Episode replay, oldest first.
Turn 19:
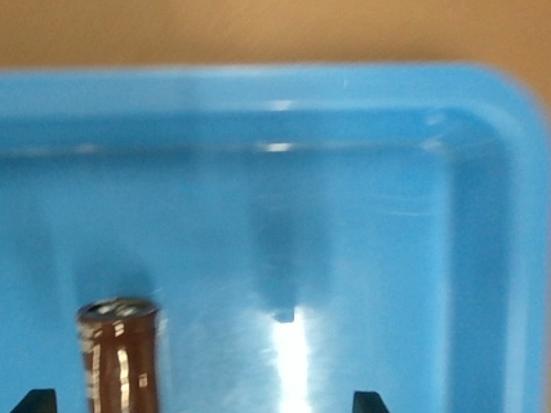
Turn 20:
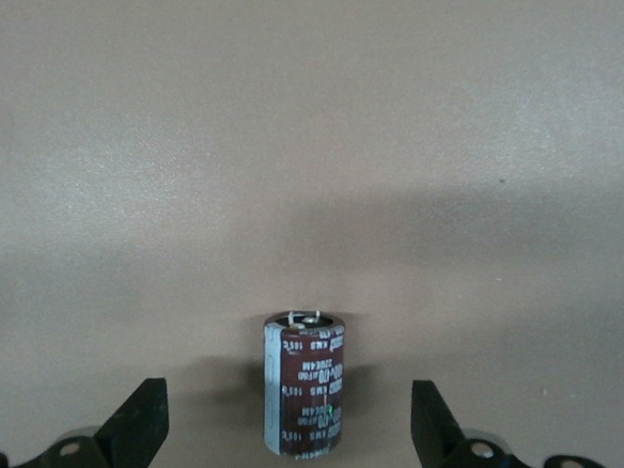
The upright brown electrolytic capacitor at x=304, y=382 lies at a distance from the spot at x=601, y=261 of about 0.129 meters.
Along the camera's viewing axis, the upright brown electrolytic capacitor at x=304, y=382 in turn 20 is 0.141 meters out.
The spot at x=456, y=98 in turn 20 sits 0.163 meters from the camera.
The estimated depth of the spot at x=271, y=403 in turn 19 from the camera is 0.202 meters.
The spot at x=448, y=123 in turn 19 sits 0.184 meters from the camera.
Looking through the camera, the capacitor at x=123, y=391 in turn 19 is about 0.164 meters away.
